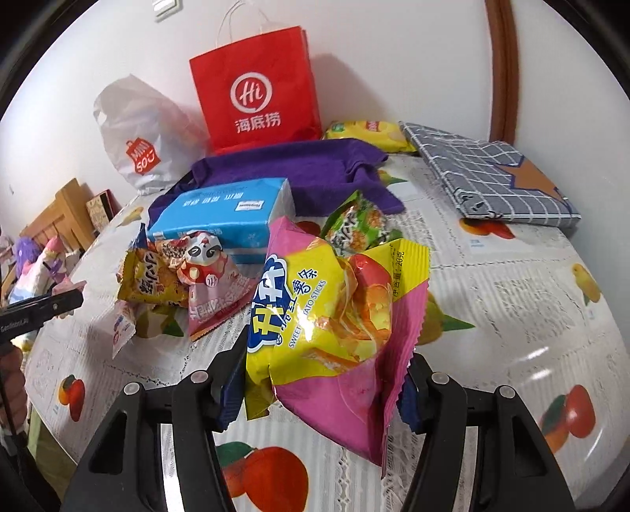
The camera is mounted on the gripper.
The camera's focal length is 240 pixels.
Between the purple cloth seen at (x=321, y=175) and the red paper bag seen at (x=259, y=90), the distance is 21.4 cm.
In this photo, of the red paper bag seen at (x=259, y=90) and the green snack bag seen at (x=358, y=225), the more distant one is the red paper bag.
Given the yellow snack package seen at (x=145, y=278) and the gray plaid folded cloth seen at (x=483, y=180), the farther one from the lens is the gray plaid folded cloth.
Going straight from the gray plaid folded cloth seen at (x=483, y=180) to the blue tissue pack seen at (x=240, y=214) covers 33.7 cm.
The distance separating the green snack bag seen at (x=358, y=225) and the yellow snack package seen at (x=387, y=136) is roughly 32.1 cm.
